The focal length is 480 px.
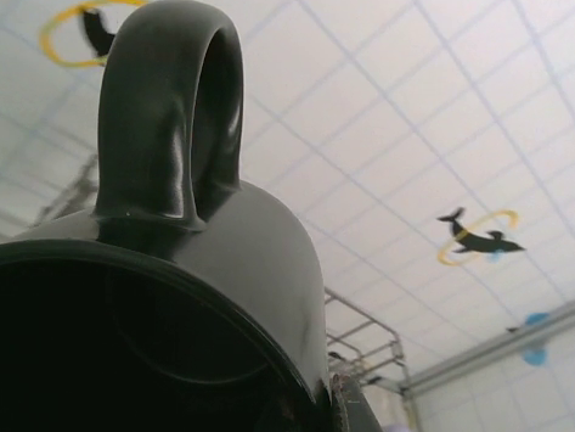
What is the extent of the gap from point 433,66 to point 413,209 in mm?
205

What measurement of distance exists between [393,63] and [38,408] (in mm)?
425

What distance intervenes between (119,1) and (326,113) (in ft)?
0.692

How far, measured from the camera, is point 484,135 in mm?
540

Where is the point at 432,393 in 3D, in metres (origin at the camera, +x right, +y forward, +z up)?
(0.310, 0.988, -0.380)

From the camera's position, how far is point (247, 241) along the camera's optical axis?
0.100m

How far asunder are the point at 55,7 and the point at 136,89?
36.8 centimetres

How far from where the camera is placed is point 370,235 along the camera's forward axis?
64.4 cm

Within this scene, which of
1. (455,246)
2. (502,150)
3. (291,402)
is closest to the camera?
(291,402)

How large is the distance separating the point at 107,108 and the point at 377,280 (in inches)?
26.35

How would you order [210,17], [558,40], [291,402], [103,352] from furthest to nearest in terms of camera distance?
[558,40] → [103,352] → [210,17] → [291,402]

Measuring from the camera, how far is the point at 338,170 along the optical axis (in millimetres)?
551

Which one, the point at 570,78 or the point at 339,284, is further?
the point at 339,284

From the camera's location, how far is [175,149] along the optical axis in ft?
0.285

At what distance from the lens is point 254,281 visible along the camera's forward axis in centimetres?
8.5

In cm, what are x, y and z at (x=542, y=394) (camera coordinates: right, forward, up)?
(47.5, 84.3, -33.2)

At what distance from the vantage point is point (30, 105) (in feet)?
1.457

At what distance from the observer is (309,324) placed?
9.5 cm

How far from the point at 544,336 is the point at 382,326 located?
331 mm

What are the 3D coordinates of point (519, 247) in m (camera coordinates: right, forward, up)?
(0.355, 0.708, -0.048)

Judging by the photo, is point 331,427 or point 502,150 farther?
point 502,150

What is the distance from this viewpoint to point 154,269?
0.235 ft

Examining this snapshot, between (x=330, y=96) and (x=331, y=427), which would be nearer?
(x=331, y=427)
